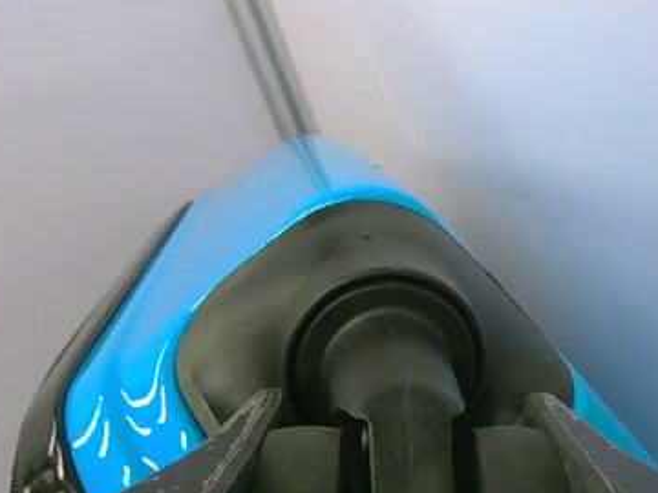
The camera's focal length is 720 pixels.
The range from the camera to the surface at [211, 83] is 70 centimetres.
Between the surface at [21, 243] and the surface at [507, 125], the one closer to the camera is the surface at [507, 125].
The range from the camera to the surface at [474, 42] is 44 centimetres.
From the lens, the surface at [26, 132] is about 65 centimetres away.
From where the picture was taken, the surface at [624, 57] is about 34 centimetres away.
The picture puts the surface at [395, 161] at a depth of 60 centimetres.
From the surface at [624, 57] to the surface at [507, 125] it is 11 centimetres.
